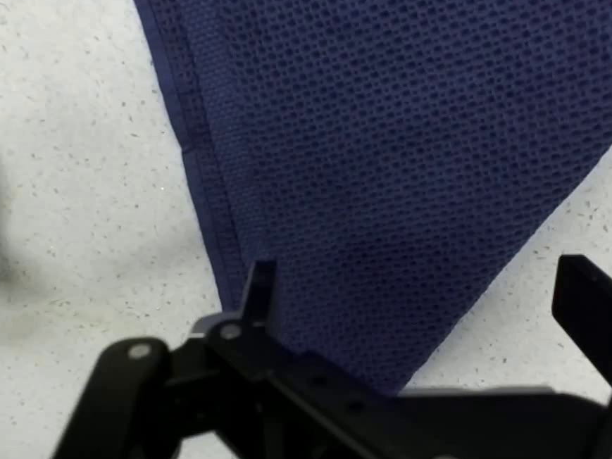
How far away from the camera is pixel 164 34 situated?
0.24 meters

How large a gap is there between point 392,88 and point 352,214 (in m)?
0.06

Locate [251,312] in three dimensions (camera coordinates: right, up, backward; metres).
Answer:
(-0.013, -0.020, -0.123)

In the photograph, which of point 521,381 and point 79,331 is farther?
point 79,331

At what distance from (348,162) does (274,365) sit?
163mm

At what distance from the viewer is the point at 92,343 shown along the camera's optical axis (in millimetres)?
319

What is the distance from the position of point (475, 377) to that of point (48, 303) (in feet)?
0.83

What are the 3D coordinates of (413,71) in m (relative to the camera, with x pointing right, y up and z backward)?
(0.049, 0.072, -0.230)

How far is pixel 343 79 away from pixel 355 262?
3.59 inches

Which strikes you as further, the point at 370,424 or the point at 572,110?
the point at 572,110

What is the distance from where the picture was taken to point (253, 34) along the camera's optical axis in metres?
0.23

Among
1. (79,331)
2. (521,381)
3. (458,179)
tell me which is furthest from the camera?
(79,331)

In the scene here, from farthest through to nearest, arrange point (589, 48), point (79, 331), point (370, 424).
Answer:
point (79, 331), point (589, 48), point (370, 424)

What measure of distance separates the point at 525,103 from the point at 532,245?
7.4 cm

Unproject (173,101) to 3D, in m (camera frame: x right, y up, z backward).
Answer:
(-0.064, 0.063, -0.251)

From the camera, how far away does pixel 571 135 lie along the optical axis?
0.22 meters

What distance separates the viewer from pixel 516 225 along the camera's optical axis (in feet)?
0.76

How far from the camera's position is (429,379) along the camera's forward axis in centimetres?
29.2

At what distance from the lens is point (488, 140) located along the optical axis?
0.23 m

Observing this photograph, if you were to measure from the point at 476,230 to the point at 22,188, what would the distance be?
24.2 cm

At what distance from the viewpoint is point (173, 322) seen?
0.30m

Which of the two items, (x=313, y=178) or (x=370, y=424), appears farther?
(x=313, y=178)

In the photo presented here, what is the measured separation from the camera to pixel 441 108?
233 mm
